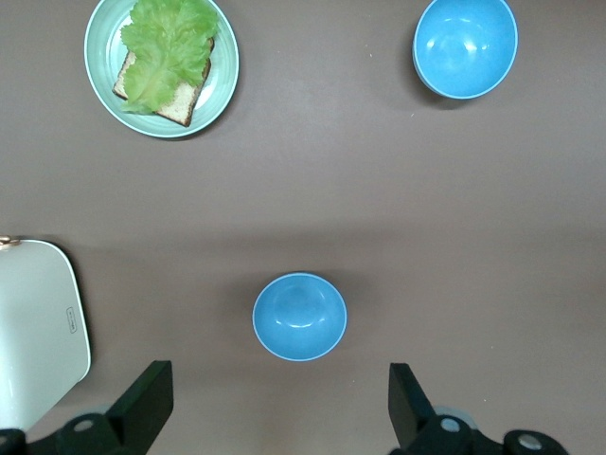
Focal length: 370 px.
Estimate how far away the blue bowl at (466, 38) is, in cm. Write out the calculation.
Actual span ≈ 12.9 cm
Edges: (413, 49), (516, 49)
Span in pixels = 516 − 413 = 103 px
Depth = focal length × actual span ÷ span in pixels = 370 × 12.9 ÷ 103 = 46.3 cm
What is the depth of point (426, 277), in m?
0.572
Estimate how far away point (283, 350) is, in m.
0.543
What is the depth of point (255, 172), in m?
0.533
